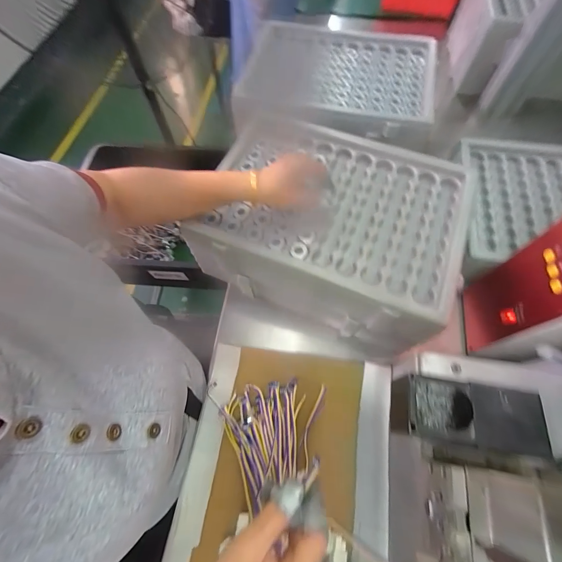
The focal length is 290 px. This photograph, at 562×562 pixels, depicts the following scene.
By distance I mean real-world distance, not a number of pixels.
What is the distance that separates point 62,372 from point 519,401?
36.9 centimetres

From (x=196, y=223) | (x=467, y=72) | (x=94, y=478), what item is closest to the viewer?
(x=94, y=478)

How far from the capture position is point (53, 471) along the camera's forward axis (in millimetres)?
185

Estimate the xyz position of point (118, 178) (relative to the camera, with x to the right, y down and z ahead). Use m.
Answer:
(-0.212, -0.134, 0.375)

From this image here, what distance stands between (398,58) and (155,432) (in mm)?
832

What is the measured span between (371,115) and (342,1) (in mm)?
859

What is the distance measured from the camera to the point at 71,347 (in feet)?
0.69

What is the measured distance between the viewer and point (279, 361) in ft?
1.44

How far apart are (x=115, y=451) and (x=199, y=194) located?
0.30 meters

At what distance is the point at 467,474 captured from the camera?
9.29 inches

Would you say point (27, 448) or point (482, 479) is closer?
point (27, 448)

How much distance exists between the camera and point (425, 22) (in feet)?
3.30

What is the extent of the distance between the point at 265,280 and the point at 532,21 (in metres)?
0.81

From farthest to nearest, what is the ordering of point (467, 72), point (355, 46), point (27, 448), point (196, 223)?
point (467, 72)
point (355, 46)
point (196, 223)
point (27, 448)

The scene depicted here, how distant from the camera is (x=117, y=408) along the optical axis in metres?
0.22

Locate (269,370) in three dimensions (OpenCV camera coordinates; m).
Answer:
(-0.017, 0.135, 0.436)

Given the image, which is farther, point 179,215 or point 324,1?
point 324,1

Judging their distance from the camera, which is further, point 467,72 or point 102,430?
point 467,72

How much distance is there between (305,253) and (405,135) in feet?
1.17

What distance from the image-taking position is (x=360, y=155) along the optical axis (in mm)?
504

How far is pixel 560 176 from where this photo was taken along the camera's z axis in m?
0.57

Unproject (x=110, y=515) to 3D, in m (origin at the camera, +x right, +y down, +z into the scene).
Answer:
(-0.120, 0.165, 0.203)

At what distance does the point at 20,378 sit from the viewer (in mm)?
177
